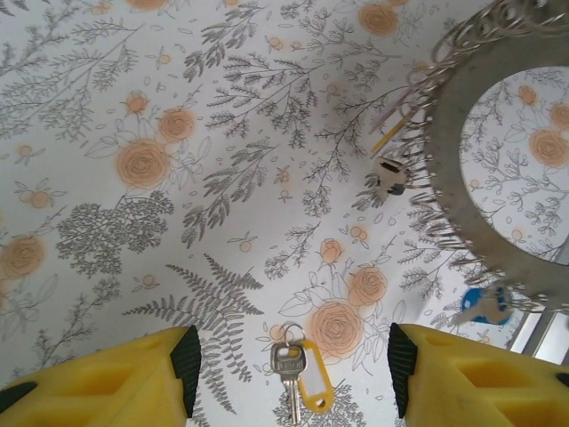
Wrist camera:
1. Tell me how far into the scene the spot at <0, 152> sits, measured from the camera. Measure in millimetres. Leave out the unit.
261
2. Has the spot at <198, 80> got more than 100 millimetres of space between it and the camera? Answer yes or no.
yes
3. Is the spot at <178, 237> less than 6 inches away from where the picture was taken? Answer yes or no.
no
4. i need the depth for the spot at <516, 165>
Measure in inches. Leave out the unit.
12.2
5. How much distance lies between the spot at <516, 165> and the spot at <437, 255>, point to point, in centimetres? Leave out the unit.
12.0
